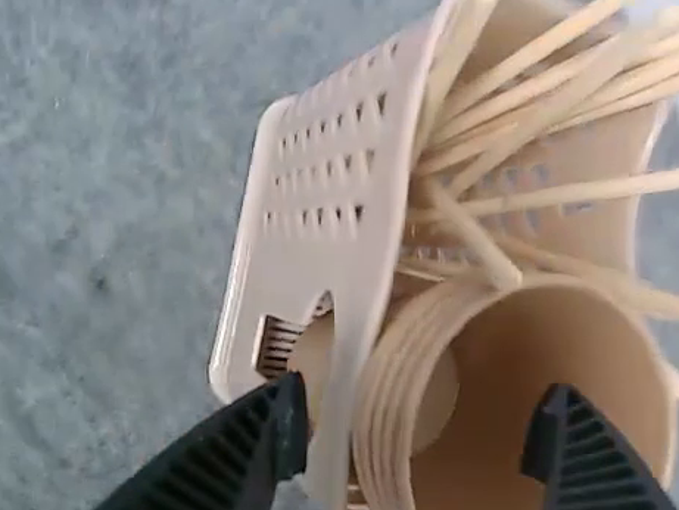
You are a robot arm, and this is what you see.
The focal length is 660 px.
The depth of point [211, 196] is 293 mm.
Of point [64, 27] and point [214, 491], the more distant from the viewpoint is point [64, 27].
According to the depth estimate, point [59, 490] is 273 mm from the camera.
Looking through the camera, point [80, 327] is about 274 mm away.
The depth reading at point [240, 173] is 298 mm.
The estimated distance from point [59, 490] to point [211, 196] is 137 mm.
